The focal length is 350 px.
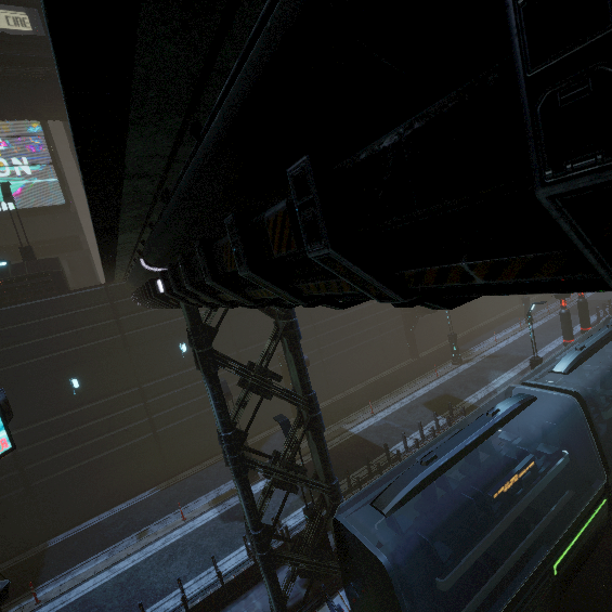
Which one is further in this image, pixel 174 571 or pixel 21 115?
pixel 21 115

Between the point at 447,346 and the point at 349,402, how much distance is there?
12.2 metres

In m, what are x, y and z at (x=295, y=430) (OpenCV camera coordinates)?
(-0.32, 4.05, 11.31)

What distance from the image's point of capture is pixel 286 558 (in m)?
10.2

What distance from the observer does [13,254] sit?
89.3ft

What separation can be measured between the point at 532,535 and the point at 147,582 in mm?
13943

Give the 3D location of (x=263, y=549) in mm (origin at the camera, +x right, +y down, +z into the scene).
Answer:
(-1152, 6786, 9742)

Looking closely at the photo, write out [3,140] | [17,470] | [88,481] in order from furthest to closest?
[3,140] > [88,481] > [17,470]

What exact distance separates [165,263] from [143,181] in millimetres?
3598

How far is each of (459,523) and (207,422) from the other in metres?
17.3

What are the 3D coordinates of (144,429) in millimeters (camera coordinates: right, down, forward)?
(-9257, 7117, 20405)

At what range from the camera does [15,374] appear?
17686 millimetres

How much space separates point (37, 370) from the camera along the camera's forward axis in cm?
1810

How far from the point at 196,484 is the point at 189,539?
14.1ft

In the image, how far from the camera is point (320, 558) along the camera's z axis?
10733 millimetres

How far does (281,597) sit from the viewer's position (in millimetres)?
10100

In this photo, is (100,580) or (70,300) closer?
(100,580)

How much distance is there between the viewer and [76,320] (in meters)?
18.9

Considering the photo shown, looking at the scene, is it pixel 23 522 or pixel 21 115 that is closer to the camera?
pixel 23 522

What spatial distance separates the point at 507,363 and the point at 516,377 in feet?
8.43

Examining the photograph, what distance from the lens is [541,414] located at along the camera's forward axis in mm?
11257

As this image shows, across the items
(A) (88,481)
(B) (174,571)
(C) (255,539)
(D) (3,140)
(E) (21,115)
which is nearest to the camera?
(C) (255,539)

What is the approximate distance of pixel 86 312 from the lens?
1909cm
